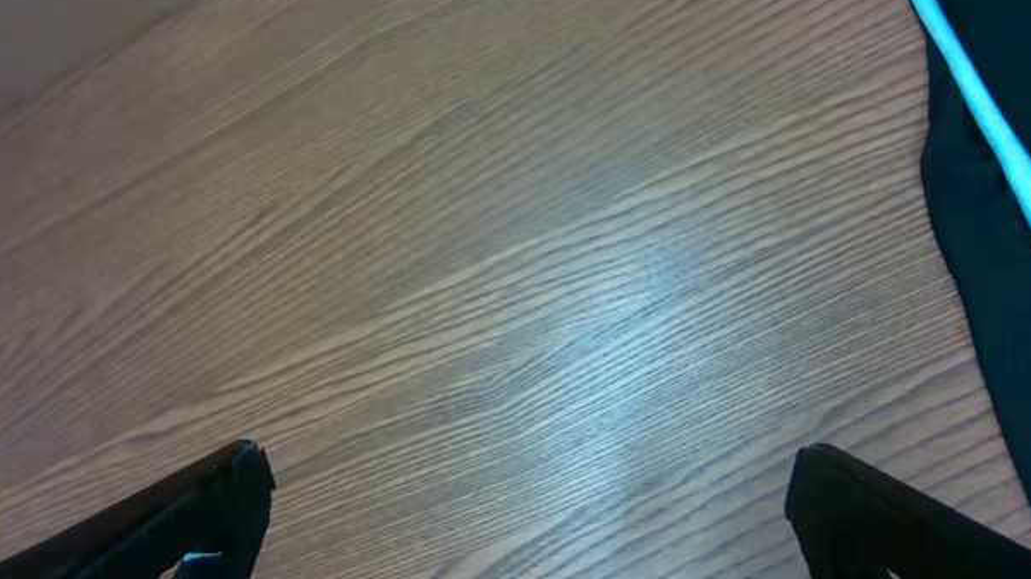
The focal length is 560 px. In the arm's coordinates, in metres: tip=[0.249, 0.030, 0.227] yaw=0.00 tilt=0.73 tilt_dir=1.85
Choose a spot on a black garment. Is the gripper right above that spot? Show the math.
Black garment: pixel (1012, 11)
Spot straight below the gripper: (629, 436)
Gap right in the picture ≈ 0.223 m
Gap up in the picture ≈ 0.233 m
Picture right, in the arm's axes = (cos(yaw), sin(yaw)) = (cos(0.00), sin(0.00)) = (1.000, 0.000)
Picture up, in the arm's axes = (-sin(yaw), cos(yaw)) = (0.000, 1.000)
Move = gap right × picture right + gap up × picture up = 0.223 × (1.000, 0.000) + 0.233 × (0.000, 1.000) = (0.223, 0.233) m
New position = tip + move = (0.249, 0.030) + (0.223, 0.233) = (0.472, 0.263) m
Length of the move = √(0.223² + 0.233²) = 0.323 m
Lined up (within 0.02 m)? 0.323 ≥ 0.02, so no
